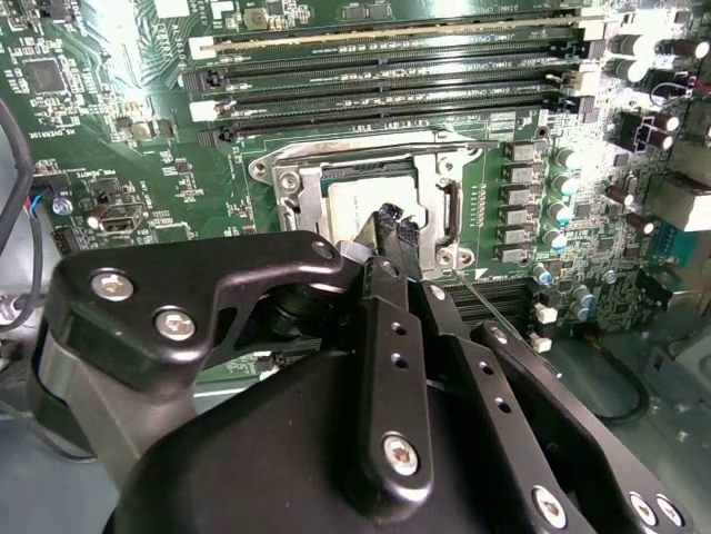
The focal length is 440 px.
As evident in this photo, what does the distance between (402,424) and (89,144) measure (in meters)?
0.178

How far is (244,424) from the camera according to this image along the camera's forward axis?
65mm

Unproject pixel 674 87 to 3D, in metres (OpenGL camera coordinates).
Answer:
(0.129, 0.071, -0.174)

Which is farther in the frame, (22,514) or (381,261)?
(22,514)

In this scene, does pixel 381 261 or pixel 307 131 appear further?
pixel 307 131

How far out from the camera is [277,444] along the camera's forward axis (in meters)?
0.064

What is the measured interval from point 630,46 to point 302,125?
0.136 m

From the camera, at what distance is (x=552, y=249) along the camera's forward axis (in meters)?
0.226

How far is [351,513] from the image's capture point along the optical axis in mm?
60

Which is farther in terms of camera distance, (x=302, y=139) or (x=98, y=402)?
(x=302, y=139)

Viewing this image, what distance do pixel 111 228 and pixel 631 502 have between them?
0.196 metres

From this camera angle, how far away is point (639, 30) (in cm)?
17.7

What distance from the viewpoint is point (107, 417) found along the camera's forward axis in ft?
0.212

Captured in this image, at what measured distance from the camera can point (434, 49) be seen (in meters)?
0.172

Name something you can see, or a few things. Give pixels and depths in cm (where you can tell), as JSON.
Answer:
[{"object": "thin wire locking lever", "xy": [488, 304]}, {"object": "cpu cover", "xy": [291, 179], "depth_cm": 18.9}]

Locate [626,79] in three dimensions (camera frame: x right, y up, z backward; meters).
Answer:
(0.114, 0.077, -0.182)

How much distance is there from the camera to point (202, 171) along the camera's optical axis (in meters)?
0.189

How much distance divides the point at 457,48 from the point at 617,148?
9.2cm
